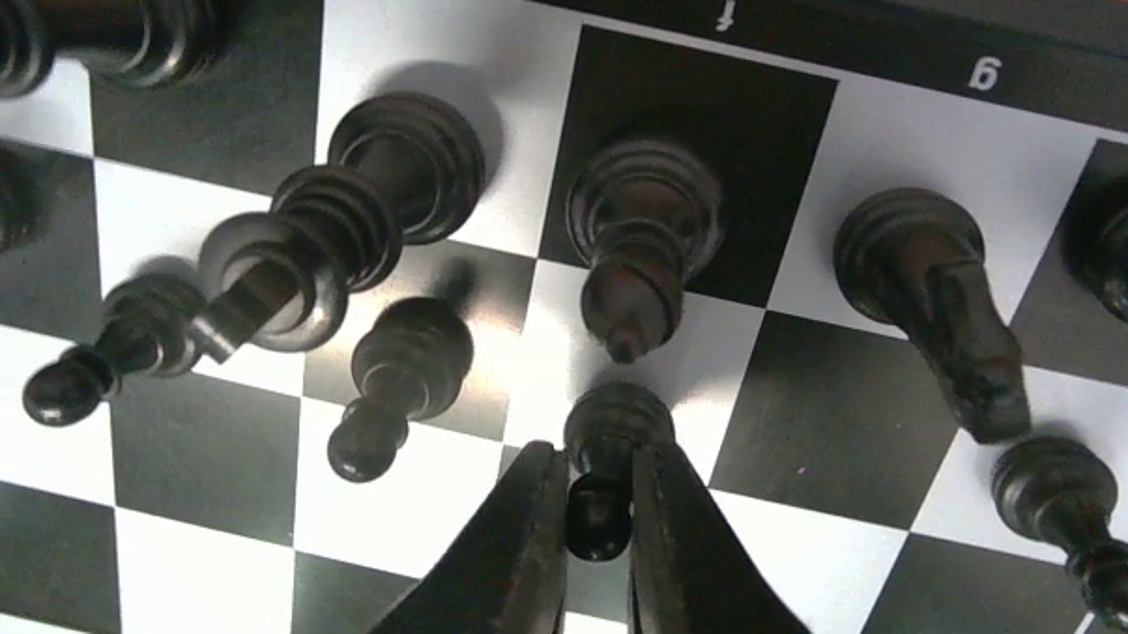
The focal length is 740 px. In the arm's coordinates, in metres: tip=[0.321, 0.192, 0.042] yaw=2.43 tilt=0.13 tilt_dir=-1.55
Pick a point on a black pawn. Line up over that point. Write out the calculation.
Black pawn: at (414, 363)
Going straight down, the gripper lands at: (607, 483)
Gap right in the image ≈ -0.027 m
Gap up in the image ≈ 0.014 m
Image right, in the arm's axes = (cos(yaw), sin(yaw)) = (cos(2.43), sin(2.43)) = (-0.757, 0.653)
Image up, in the arm's axes = (-sin(yaw), cos(yaw)) = (-0.653, -0.757)
Move = gap right × image right + gap up × image up = -0.027 × (-0.757, 0.653) + 0.014 × (-0.653, -0.757) = (0.011, -0.028) m
Target = tip + move = (0.321, 0.192) + (0.011, -0.028) = (0.332, 0.164) m
Length of the move = √(0.011² + (-0.028)²) = 0.030 m
Already lined up (within 0.02 m)? 0.030 ≥ 0.02, so no
